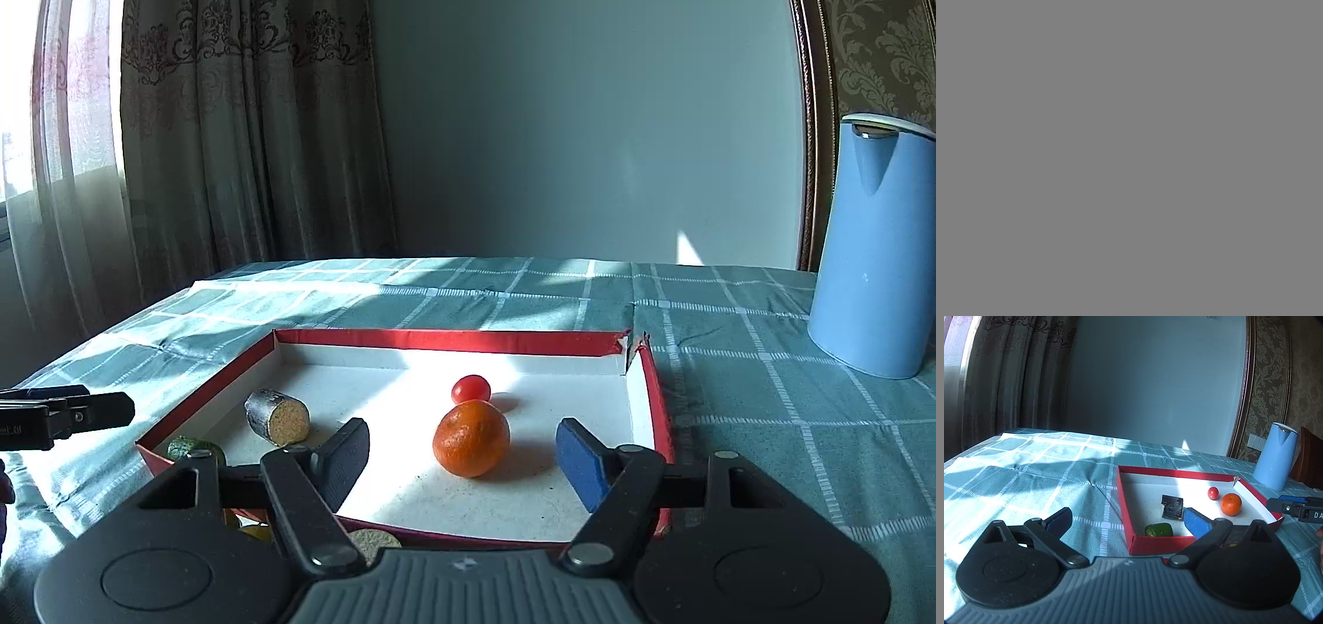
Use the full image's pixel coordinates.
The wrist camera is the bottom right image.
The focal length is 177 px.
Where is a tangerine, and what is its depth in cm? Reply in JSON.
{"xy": [1231, 504], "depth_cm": 28.4}
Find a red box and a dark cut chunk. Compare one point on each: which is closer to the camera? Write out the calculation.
Red box: pixel (1157, 545), depth ≈ 18.0 cm
Dark cut chunk: pixel (1172, 507), depth ≈ 24.4 cm
Compare the depths: 18.0 < 24.4
Closer to the camera: red box
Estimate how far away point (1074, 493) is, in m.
0.283
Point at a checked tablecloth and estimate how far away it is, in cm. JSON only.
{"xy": [1027, 468], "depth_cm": 32.4}
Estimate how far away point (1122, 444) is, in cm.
59.7
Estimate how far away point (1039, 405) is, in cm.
102.5
